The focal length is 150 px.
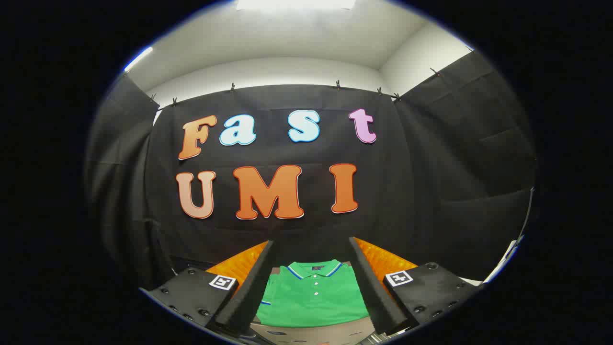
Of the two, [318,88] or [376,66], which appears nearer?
[318,88]

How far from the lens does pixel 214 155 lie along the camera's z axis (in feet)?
2.716

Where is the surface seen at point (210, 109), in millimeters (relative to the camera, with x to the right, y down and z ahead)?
(-752, -553, 864)

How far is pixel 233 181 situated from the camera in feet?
2.701

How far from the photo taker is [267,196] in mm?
836

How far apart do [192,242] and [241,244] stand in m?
0.409

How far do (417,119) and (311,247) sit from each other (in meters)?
1.261

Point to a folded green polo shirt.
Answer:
[313, 297]

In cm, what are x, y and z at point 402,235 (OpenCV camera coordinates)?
(67.4, 51.7, 90.0)

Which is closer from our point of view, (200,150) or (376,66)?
(200,150)

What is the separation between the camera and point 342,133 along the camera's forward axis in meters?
0.954

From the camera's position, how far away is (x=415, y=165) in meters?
0.937

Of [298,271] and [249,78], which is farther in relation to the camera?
[249,78]

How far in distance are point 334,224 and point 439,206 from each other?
730 millimetres

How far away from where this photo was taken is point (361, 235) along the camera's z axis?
0.872 m

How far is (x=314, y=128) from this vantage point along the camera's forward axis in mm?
936

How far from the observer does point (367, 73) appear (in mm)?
1281

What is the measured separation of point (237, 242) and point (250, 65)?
5.695ft
